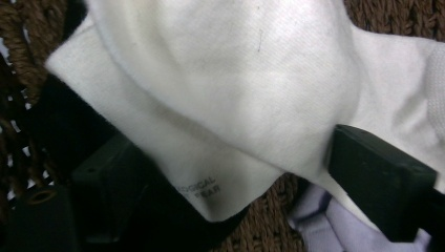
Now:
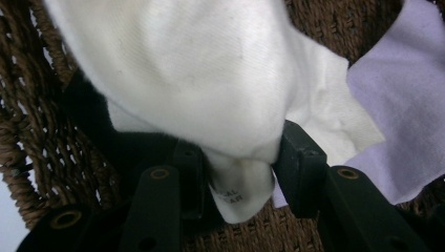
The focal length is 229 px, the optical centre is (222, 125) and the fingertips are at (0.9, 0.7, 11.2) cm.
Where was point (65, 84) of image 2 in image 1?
[29, 88]
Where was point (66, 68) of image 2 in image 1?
[30, 65]
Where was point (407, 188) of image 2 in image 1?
out of view
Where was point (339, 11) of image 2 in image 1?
[421, 4]
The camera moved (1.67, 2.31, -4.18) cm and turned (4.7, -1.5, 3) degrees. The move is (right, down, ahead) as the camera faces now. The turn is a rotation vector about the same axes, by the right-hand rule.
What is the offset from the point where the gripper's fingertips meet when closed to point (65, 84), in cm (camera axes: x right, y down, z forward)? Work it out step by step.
In image 1: (29, 88)
Lens distortion: small
Without the rotation = (29, 88) rotated by (-4.7, 1.5, -3) degrees = (39, 117)
Parallax in y = 117 − 84 = 33 px
Pixels from centre = 117 − 125 = -8 px
Depth = (focal length × move down − pixels from centre × move ahead) ÷ parallax = (229 × 2.31 − (-8) × (-4.18)) ÷ 33 = (528.99 − 33.44) ÷ 33 = 495.55 ÷ 33 = 15.0 cm
Right of the camera = (x − centre x) × depth ÷ focal length = (65 − 222) × 15.0 ÷ 229 = -10.3 cm
Down from the camera = (y − centre y) × depth ÷ focal length = (84 − 125) × 15.0 ÷ 229 = -2.7 cm
Offset = (right, down, depth) − fingertips = (-10.3, -2.7, 15.0) − (0.9, 0.7, 11.2) = (-11.2, -3.4, 3.8) cm
Would the fingertips close on that exact spot? no
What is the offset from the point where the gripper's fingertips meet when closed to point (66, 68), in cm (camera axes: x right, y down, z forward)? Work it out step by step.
In image 1: (30, 65)
Lens distortion: small
Without the rotation = (30, 65) rotated by (-4.7, 1.5, -3) degrees = (41, 95)
Parallax in y = 95 − 68 = 27 px
Pixels from centre = 95 − 125 = -30 px
Depth = (focal length × move down − pixels from centre × move ahead) ÷ parallax = (229 × 2.31 − (-30) × (-4.18)) ÷ 27 = (528.99 − 125.4) ÷ 27 = 403.59 ÷ 27 = 14.9 cm
Right of the camera = (x − centre x) × depth ÷ focal length = (66 − 222) × 14.9 ÷ 229 = -10.2 cm
Down from the camera = (y − centre y) × depth ÷ focal length = (68 − 125) × 14.9 ÷ 229 = -3.7 cm
Offset = (right, down, depth) − fingertips = (-10.2, -3.7, 14.9) − (0.9, 0.7, 11.2) = (-11.1, -4.4, 3.7) cm
Would the fingertips close on that exact spot? no
